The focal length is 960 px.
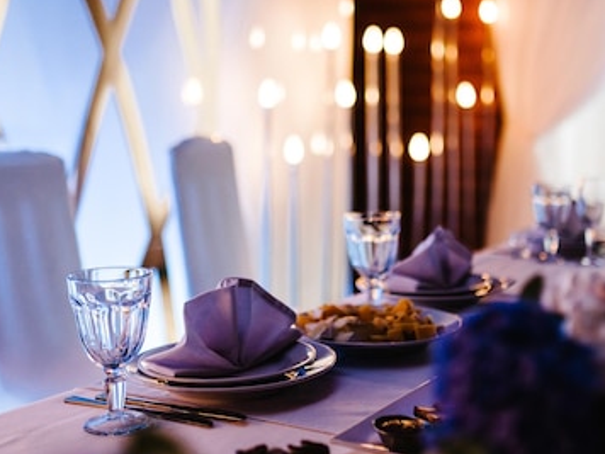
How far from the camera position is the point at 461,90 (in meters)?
4.42

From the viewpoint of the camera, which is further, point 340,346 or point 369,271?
point 369,271

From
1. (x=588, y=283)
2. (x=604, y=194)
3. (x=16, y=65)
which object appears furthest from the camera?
(x=16, y=65)

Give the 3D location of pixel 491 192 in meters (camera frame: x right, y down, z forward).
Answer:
(0.89, -0.16, 4.45)

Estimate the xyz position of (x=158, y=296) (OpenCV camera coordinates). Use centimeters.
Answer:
(-57, 28, 391)

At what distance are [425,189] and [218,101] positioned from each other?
1.15 metres

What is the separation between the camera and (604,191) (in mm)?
2337

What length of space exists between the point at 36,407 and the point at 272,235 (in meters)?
3.22

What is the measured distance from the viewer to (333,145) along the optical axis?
4.74 metres

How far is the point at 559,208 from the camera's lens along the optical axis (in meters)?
2.34

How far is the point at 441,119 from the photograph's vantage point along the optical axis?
449 centimetres

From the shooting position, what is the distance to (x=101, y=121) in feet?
11.4

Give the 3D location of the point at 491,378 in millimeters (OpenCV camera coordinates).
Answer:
(107, 86, 541)

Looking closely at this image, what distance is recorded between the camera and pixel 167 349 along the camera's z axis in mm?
1473

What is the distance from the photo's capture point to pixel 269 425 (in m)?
1.20

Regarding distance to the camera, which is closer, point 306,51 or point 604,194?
point 604,194

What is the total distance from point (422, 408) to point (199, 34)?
3005 mm

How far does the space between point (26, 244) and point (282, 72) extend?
8.35ft

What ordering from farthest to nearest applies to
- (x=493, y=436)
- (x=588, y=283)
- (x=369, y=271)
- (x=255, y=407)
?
(x=369, y=271) > (x=255, y=407) > (x=588, y=283) > (x=493, y=436)

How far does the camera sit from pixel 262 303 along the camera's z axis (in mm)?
1370

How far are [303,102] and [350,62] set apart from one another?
37 centimetres

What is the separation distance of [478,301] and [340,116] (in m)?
2.98
